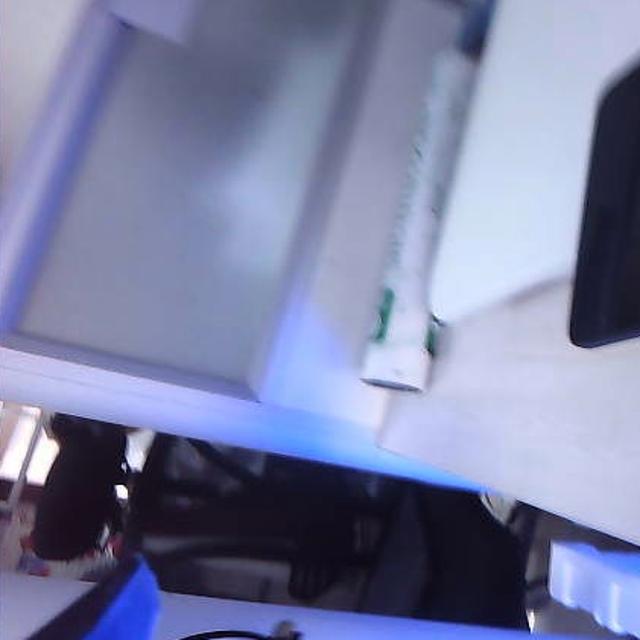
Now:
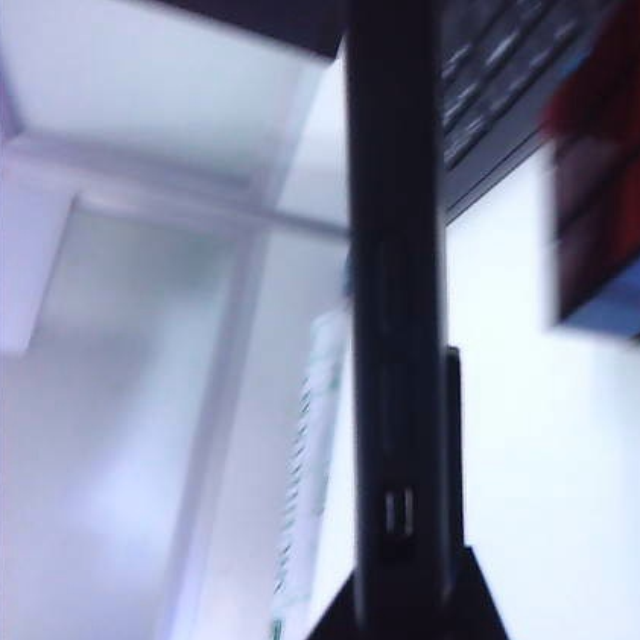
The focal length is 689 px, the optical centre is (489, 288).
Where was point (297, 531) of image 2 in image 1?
[411, 224]
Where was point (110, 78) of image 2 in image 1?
out of view
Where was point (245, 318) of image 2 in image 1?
[366, 61]
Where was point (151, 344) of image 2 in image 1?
[282, 67]
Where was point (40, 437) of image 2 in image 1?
[183, 126]
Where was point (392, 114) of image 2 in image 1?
out of view
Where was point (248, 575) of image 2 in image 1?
[352, 279]
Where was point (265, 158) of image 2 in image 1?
out of view
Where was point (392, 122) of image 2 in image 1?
out of view
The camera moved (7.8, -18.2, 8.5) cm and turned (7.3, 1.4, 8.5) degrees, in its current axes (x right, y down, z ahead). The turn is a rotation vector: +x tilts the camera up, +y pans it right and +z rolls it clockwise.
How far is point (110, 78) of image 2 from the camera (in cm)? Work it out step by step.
Same point in image 1: out of view, so can't triangulate
Depth by eye ≈ 64.2 cm
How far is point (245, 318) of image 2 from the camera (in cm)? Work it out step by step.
Same point in image 1: (366, 61)
Lens distortion: small
Without the rotation = (366, 61) rotated by (-7.3, -1.4, -8.5) degrees = (328, 175)
Disparity in y = 175 - 318 = -143 px
Pixels from centre = 175 - 288 = -113 px
Depth = (focal length · move down - pixels from centre · move ahead) / disparity = (689 · (-18.2) - (-113) · 8.5) / (-143) = (-12539.8 - (-960.5)) / (-143) = -11579.3 / (-143) = 81.0 cm
